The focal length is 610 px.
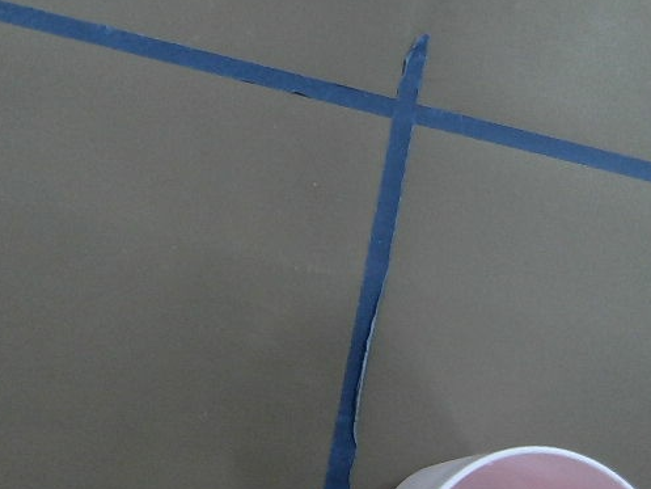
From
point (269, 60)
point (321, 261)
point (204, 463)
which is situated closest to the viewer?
point (204, 463)

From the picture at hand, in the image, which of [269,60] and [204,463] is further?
[269,60]

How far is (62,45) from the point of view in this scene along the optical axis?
0.266 m

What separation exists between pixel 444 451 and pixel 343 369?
0.051m

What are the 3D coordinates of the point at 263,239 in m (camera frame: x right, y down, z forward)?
(-0.025, -0.002, 0.252)

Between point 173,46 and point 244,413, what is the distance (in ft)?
0.525

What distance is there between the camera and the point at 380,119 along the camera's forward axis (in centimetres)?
27.3

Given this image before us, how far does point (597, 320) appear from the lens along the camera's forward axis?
25.8 cm

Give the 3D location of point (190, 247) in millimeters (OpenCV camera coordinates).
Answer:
(-54, 1, 248)

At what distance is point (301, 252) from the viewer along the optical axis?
0.253 m

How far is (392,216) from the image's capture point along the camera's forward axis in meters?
0.261

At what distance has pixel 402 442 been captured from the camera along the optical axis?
236 millimetres

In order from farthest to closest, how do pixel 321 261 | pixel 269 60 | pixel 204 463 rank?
1. pixel 269 60
2. pixel 321 261
3. pixel 204 463

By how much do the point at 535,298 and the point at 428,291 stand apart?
0.047m

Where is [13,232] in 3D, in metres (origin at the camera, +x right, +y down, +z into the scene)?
(-0.122, -0.005, 0.243)

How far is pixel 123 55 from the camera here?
268 mm

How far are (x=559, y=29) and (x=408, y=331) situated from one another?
0.555 feet

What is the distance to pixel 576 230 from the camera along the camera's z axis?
10.57 inches

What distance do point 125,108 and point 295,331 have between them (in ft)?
0.388

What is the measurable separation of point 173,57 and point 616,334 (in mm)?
226

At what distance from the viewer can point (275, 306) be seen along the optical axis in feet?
0.805

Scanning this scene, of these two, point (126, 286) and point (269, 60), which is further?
point (269, 60)
